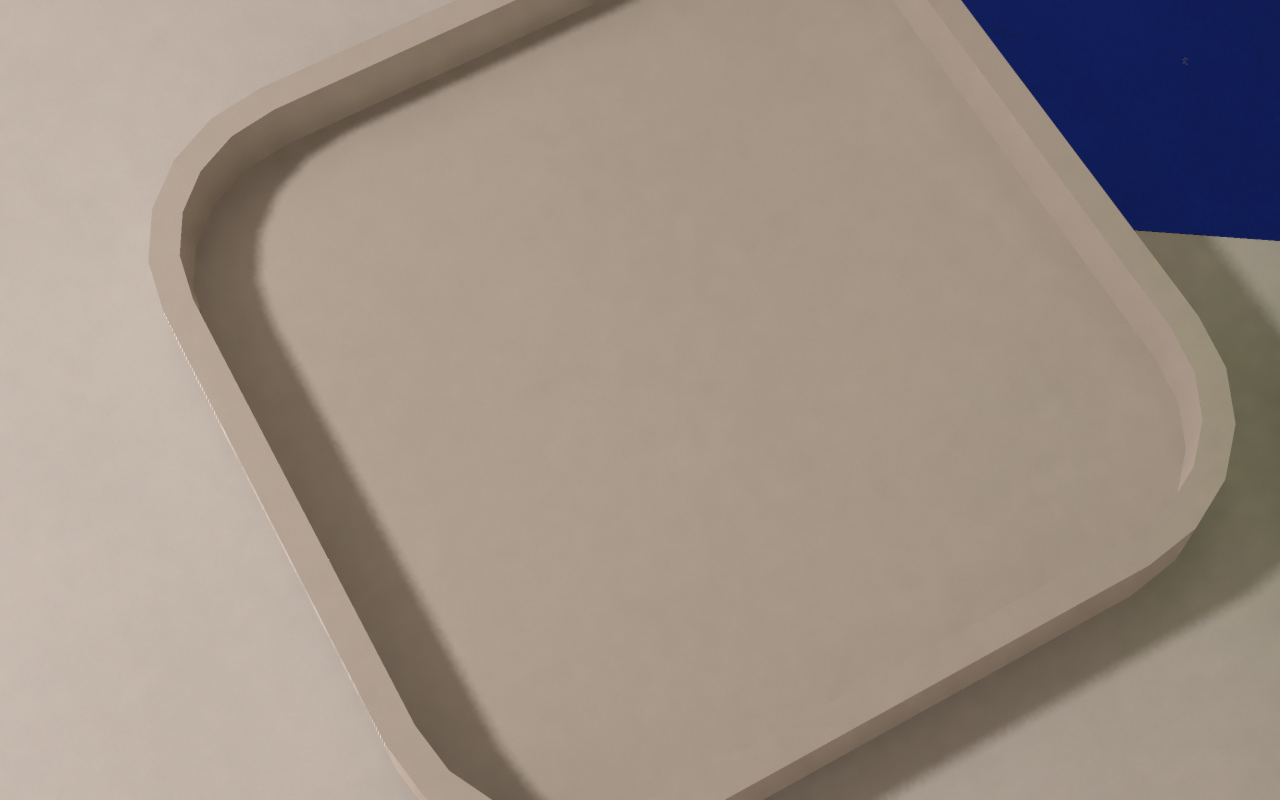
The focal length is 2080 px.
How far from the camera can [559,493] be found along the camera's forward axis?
39.3 centimetres

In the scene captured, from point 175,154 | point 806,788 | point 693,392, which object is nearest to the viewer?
point 806,788

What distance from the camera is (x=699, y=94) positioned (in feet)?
1.413

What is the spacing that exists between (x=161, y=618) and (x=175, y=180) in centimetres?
8.6

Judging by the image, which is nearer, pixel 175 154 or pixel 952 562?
pixel 952 562

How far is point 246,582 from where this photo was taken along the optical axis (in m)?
0.389

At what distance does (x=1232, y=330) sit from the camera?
0.410 m

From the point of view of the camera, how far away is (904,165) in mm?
423

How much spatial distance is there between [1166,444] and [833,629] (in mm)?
75

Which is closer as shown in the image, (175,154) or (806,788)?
(806,788)

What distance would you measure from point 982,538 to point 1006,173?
80 mm

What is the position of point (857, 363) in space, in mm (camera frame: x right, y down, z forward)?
(42, -7, 404)

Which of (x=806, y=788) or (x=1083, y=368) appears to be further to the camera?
(x=1083, y=368)

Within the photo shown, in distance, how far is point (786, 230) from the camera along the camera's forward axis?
417mm

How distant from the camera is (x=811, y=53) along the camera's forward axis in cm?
43.5

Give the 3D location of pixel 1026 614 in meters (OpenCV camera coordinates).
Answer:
(0.068, 0.038, 0.368)

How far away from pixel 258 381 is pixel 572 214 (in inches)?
2.79

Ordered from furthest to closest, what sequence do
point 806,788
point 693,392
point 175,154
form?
point 175,154 > point 693,392 > point 806,788

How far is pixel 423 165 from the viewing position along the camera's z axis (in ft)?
1.391

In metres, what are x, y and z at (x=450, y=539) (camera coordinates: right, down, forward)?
(-0.036, 0.026, 0.389)

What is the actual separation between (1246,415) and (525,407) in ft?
0.458

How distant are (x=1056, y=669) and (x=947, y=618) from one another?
22mm

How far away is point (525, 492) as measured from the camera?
39.3 cm
